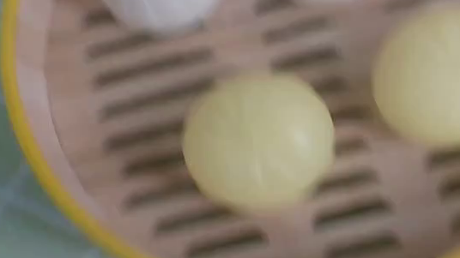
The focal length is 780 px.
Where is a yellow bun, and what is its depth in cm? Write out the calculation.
Pixel: (257, 127)
Opposite edges: (183, 142), (334, 142)
Span in pixels = 334 - 183 = 151 px
Real span ≈ 5.8 cm
Depth = focal length · real span / span in pixels = 780 · 5.8 / 151 = 30.0 cm
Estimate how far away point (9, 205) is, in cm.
35.8
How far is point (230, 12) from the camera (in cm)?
31.4
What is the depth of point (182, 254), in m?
0.306
